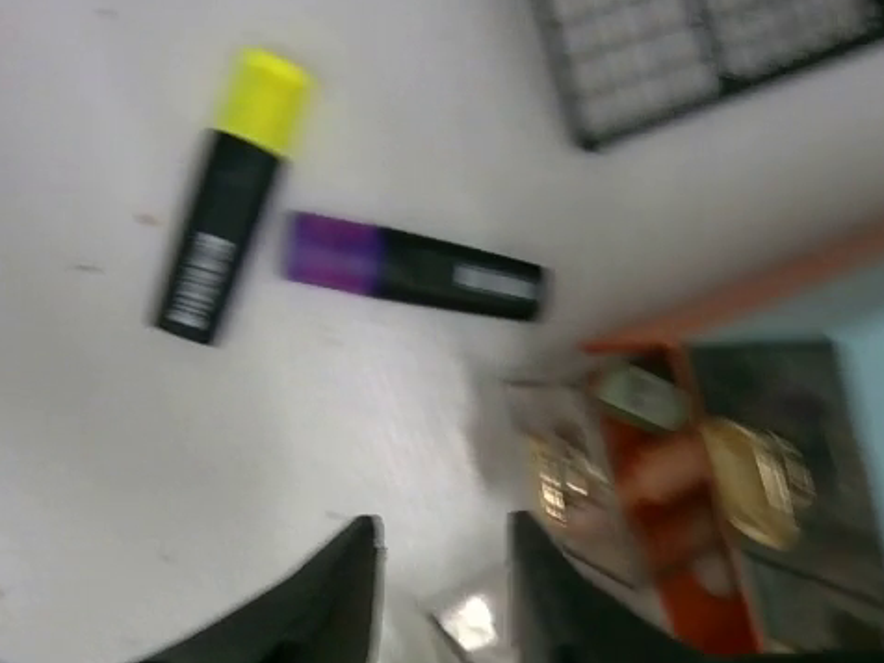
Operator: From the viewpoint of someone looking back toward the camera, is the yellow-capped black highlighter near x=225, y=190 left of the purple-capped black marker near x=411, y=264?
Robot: no
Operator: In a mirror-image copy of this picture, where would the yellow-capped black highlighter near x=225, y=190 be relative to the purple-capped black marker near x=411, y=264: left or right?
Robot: right
